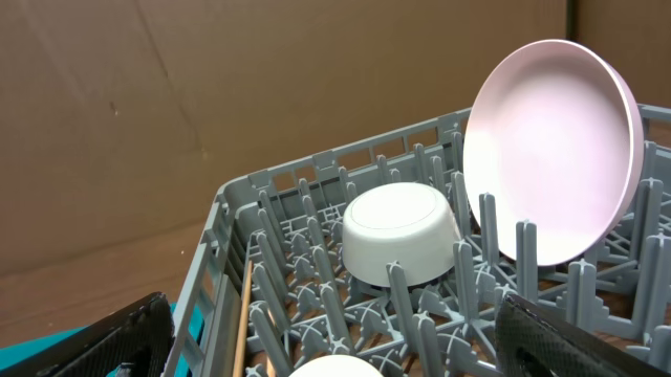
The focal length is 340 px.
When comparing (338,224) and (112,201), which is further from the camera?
(112,201)

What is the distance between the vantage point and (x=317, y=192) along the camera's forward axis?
497mm

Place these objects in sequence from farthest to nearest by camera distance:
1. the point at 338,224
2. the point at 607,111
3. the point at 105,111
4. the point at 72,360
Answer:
the point at 105,111 > the point at 338,224 > the point at 607,111 > the point at 72,360

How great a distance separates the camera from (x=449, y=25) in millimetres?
539

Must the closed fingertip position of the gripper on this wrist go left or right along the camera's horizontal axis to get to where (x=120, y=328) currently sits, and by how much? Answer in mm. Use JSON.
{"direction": "left", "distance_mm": 46}

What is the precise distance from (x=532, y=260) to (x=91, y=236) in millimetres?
698

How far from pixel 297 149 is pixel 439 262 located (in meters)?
0.371

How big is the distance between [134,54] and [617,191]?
59.9 cm

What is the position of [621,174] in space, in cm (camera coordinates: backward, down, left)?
(-22.5, -0.9, -19.3)

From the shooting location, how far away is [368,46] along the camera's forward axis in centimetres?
54.0

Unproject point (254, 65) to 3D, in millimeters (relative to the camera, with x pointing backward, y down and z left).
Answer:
(-532, -191, 123)

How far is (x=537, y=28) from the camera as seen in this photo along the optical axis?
55.3cm

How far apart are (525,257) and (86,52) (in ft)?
2.031

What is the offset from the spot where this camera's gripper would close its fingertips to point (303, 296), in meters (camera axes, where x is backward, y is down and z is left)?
(-0.241, 0.074, 0.028)

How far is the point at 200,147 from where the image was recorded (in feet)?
1.889

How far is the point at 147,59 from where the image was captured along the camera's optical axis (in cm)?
51.1

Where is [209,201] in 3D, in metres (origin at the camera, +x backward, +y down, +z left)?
(-0.618, 0.026, 0.224)

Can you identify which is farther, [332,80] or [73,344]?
[332,80]

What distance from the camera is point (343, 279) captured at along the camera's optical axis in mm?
368

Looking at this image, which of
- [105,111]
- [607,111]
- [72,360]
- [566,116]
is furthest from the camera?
[105,111]

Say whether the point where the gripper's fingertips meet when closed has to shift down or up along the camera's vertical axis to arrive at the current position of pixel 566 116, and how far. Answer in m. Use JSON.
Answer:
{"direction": "up", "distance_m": 0.092}

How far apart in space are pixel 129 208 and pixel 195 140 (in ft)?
0.596

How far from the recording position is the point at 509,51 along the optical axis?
56.4 centimetres

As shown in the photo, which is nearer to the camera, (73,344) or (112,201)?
(73,344)

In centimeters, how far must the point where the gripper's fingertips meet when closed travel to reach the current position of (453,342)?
19.0

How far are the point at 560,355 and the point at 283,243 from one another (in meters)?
0.409

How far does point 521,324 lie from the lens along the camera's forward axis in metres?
0.083
